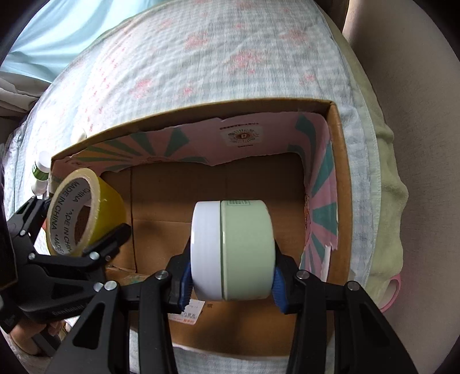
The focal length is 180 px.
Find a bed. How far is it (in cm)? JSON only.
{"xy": [201, 57], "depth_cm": 19.9}
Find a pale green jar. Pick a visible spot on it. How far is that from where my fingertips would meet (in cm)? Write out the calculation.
Where the fingertips would meet: at (232, 244), depth ≈ 12.9 cm
Pale green jar: at (244, 247), depth ≈ 8.7 cm
Ahead = object depth − fingertip depth = 8.7 − 12.9 = -4.2 cm
Right of the fingertips ≈ 0.6 cm
Down from the fingertips ≈ -1.0 cm
Distance = √(ahead² + right² + down²) = √((-4.2)² + 0.6² + (-1.0)²) = 4.4 cm
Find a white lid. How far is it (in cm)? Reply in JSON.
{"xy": [205, 249], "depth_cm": 8.6}
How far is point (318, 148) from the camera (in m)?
0.109
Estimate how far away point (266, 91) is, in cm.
17.9
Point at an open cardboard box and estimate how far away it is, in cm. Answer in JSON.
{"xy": [341, 184], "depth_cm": 7.9}
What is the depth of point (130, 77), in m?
0.226
